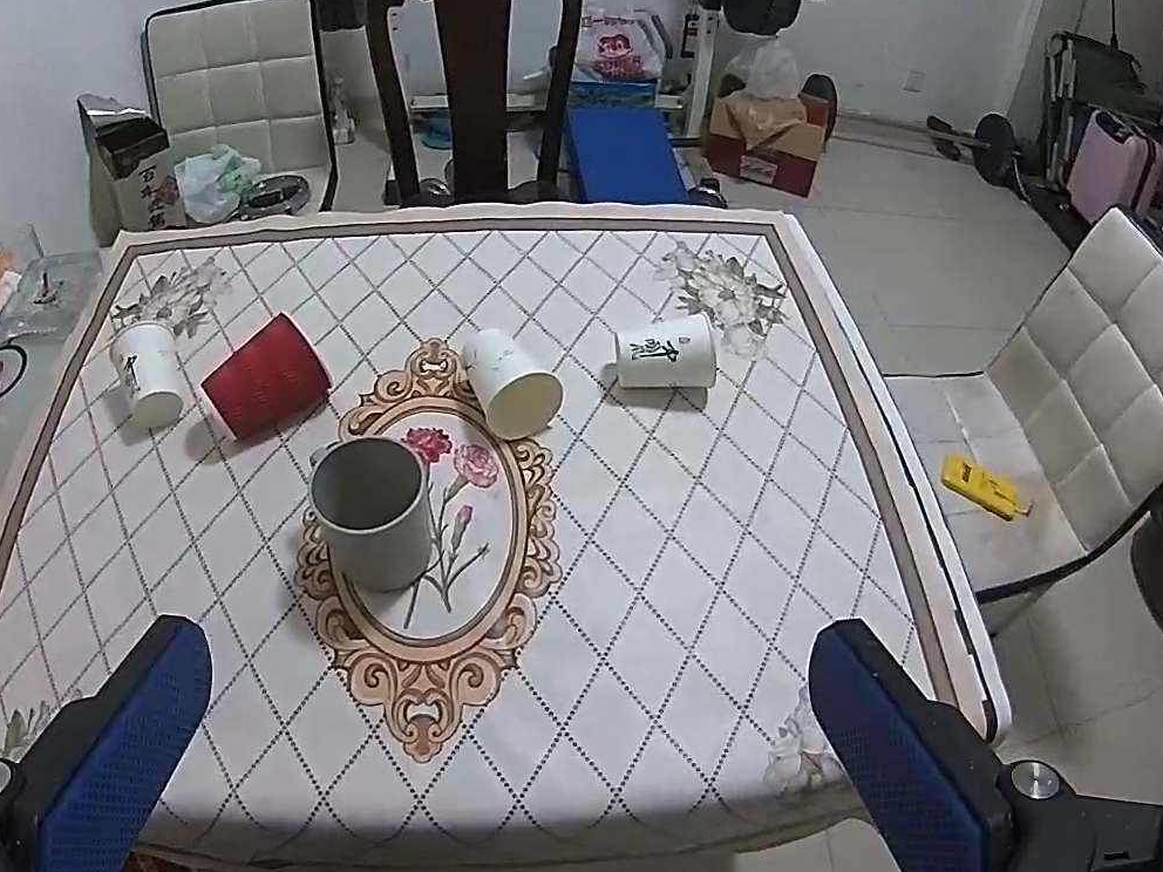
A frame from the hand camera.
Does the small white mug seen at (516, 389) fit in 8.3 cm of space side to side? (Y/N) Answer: Y
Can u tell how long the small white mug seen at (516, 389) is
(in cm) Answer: 10 cm
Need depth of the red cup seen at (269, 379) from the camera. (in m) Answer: 0.62 m
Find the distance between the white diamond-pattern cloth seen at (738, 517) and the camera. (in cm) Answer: 60 cm
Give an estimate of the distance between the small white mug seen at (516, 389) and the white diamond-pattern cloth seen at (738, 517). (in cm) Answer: 22 cm
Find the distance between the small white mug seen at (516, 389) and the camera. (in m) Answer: 0.61 m
